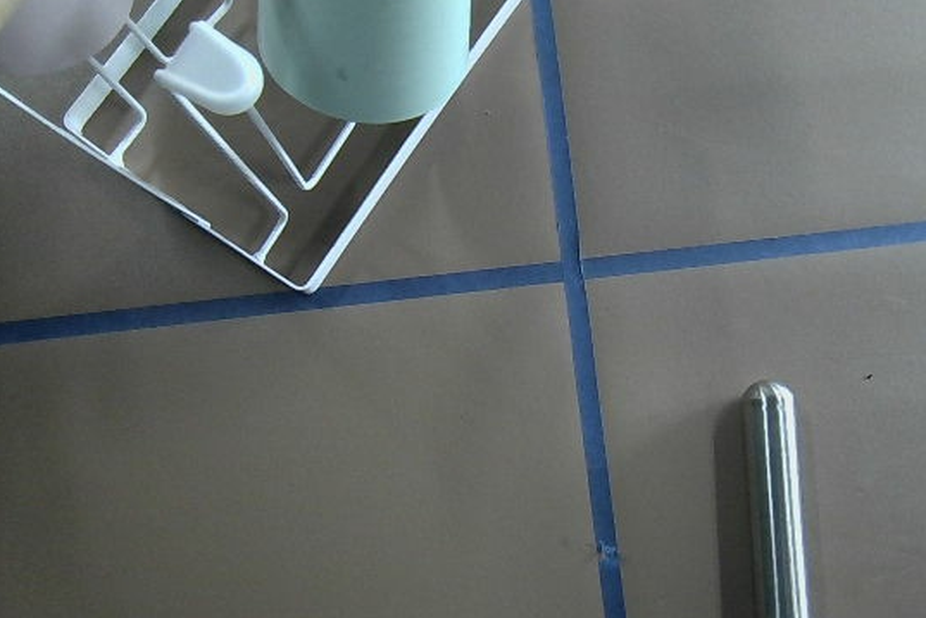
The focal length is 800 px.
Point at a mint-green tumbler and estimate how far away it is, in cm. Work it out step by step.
Position in the image: (364, 35)
Edges: (259, 40), (468, 40)
Size in pixels = 468 - 259 = 209 px
Real size ~ 7.1 cm
Depth = focal length * real size / size in pixels = 800 * 7.1 / 209 = 27.2 cm
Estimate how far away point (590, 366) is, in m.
0.377
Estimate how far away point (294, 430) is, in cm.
36.6
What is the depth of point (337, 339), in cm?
36.9
